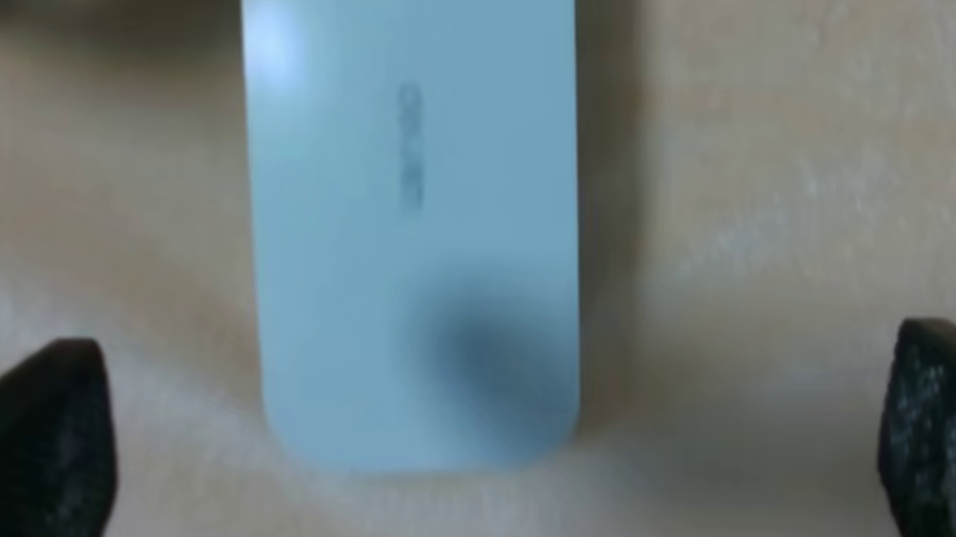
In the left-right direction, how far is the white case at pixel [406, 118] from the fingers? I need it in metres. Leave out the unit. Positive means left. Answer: 0.014
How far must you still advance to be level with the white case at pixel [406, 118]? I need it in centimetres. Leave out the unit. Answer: 7.2
